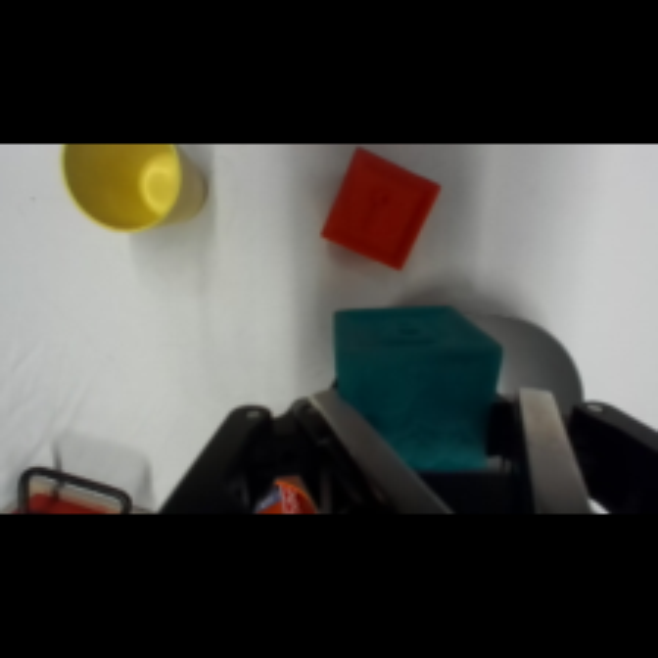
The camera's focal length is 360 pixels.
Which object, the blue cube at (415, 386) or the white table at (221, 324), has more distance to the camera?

The white table.

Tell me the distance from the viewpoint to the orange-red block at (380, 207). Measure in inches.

8.3 inches.

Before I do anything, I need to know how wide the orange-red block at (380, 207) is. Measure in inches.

2.1 inches.

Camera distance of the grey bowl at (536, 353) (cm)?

30.1 centimeters.

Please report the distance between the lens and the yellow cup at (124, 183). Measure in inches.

11.4 inches.

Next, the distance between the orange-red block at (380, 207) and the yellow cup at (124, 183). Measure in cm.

21.7 centimeters.

